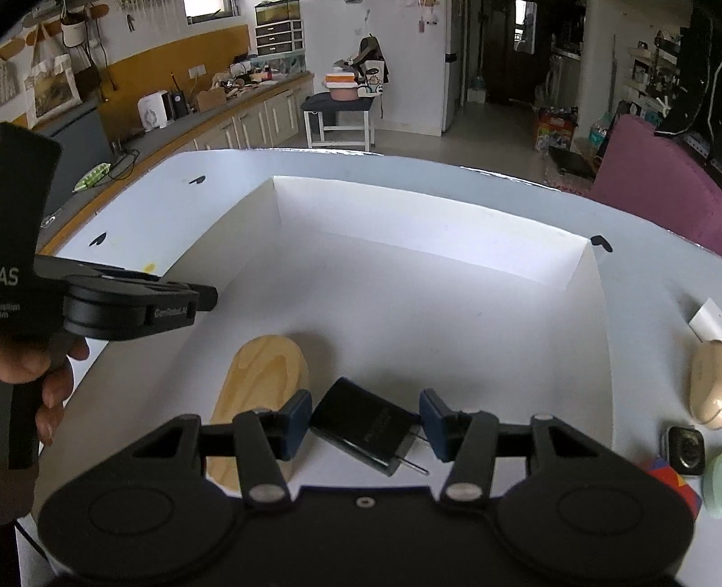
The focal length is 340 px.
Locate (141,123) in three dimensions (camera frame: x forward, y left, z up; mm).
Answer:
(1496, 1422, 1188)

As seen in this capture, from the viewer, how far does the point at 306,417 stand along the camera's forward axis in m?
0.120

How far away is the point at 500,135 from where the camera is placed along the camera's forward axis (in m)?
2.419

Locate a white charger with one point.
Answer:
[706, 319]

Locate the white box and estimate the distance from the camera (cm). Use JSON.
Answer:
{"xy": [433, 217], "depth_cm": 24.5}

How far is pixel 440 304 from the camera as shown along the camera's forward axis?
23.2 centimetres

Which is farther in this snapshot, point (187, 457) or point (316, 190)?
point (316, 190)

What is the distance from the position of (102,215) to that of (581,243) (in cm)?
59.6

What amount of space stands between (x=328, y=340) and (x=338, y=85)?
6.311 feet

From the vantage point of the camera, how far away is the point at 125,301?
105mm

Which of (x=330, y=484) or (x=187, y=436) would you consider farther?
(x=330, y=484)

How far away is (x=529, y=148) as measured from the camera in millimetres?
2246

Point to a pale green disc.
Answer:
(715, 488)

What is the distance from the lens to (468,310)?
0.745 feet

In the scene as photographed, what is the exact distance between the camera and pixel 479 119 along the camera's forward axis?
270.9 cm

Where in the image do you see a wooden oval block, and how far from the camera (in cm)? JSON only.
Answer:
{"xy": [262, 389], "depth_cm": 16.5}

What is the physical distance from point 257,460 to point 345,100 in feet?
6.829

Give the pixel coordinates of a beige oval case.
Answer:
(706,384)

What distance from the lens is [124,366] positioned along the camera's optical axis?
17.0 centimetres

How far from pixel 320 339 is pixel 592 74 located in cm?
260.6

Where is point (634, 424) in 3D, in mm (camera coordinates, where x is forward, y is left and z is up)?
(162, -176, -74)

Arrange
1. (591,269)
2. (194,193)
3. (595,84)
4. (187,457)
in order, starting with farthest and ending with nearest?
1. (595,84)
2. (194,193)
3. (591,269)
4. (187,457)

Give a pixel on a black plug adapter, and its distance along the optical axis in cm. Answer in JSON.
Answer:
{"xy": [363, 427], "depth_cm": 13.0}
